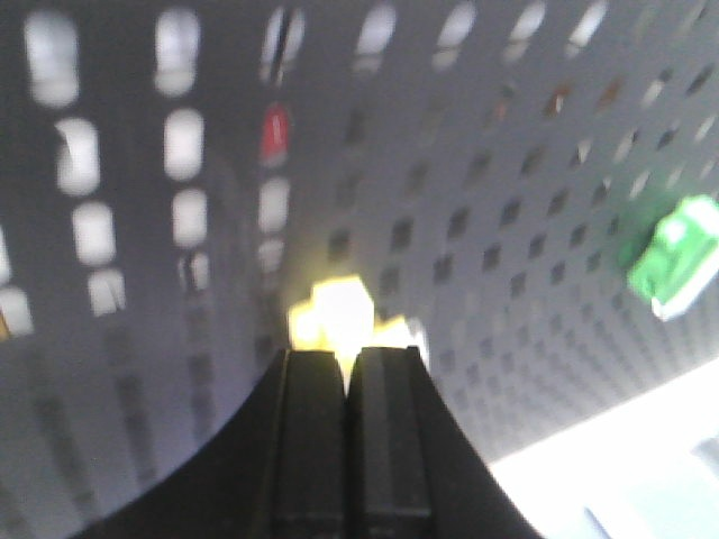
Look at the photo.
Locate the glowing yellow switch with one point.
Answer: [338, 316]
